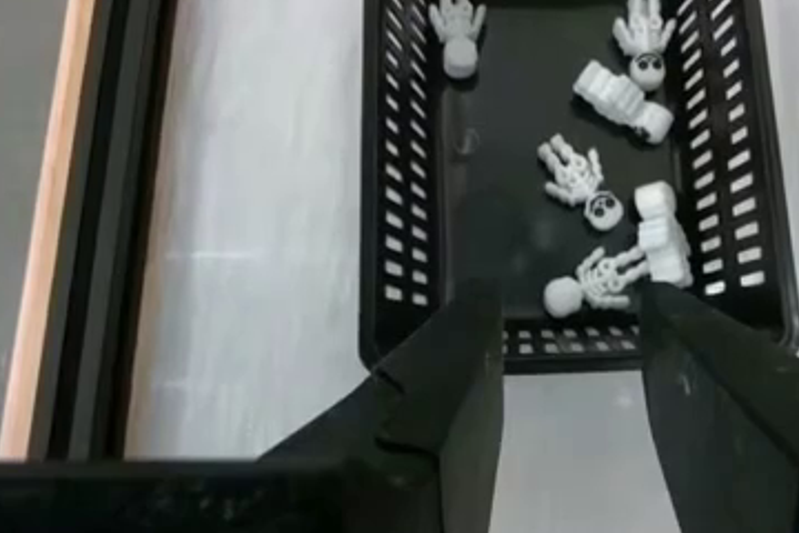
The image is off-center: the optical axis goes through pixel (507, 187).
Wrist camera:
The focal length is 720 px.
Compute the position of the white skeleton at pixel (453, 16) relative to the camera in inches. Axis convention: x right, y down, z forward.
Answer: [-0.7, -2.3, 9.9]
